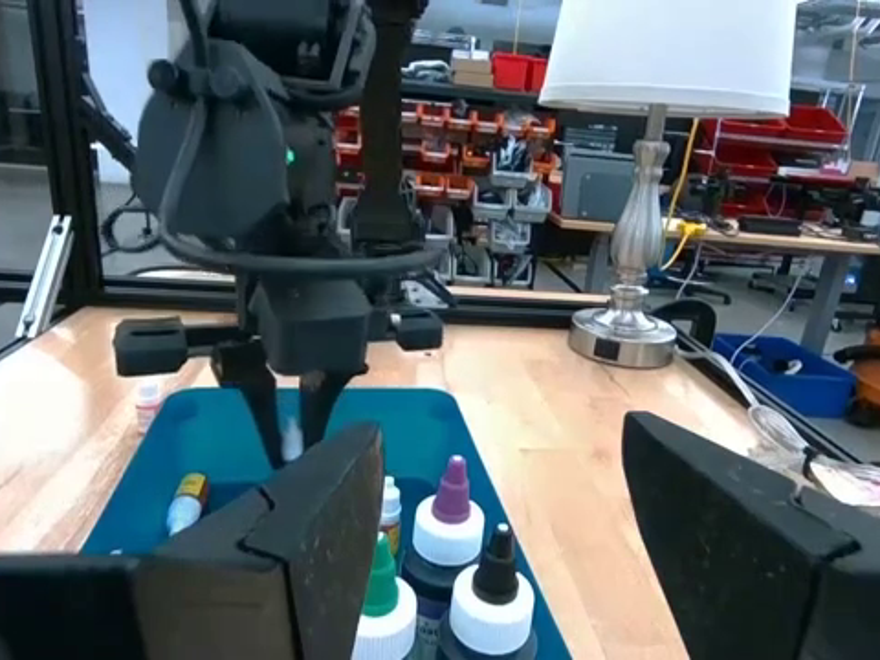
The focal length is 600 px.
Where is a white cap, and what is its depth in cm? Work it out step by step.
Position in the image: (492, 626)
Edges: (452, 605), (531, 619)
Apparent size = sqrt((531 - 452)^2 + (619 - 605)^2) = 80 px
Actual size ≈ 2.6 cm
Depth = focal length * actual size / apparent size = 600 * 2.6 / 80 = 19.5 cm
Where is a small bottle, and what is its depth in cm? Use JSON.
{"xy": [186, 506], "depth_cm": 35.0}
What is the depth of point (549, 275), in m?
3.226
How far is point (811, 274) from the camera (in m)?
3.649
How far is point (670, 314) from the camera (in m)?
0.791
